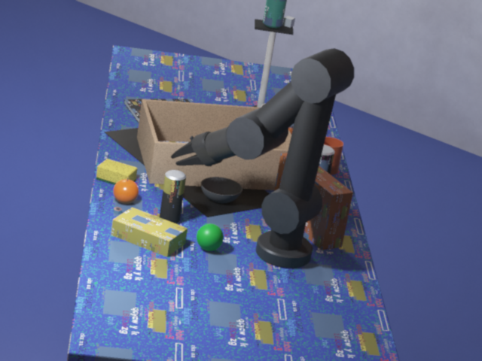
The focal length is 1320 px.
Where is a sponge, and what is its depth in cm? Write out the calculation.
Position in the image: (115, 171)
Edges: (97, 168), (136, 179)
Size in the image = √((136 − 97)² + (179 − 168)²) = 41 px
Real size ≈ 10.6 cm
Depth = focal length × real size / size in the image = 1320 × 10.6 / 41 = 341.3 cm
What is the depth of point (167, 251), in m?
3.174
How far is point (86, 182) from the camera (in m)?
5.538
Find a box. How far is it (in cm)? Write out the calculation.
Position in the image: (149, 232)
Edges: (114, 218), (183, 244)
Size in the image = √((183 − 114)² + (244 − 218)²) = 74 px
Real size ≈ 17.9 cm
Depth = focal length × real size / size in the image = 1320 × 17.9 / 74 = 319.3 cm
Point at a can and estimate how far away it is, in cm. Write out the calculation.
Position in the image: (172, 195)
Edges: (169, 220), (176, 170)
Size in the image = √((176 − 169)² + (220 − 170)²) = 50 px
Real size ≈ 12.9 cm
Depth = focal length × real size / size in the image = 1320 × 12.9 / 50 = 340.6 cm
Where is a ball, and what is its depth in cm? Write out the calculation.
Position in the image: (209, 237)
Edges: (196, 237), (223, 237)
Size in the image = 223 − 196 = 27 px
Real size ≈ 6.4 cm
Depth = focal length × real size / size in the image = 1320 × 6.4 / 27 = 312.9 cm
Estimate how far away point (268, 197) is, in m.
3.182
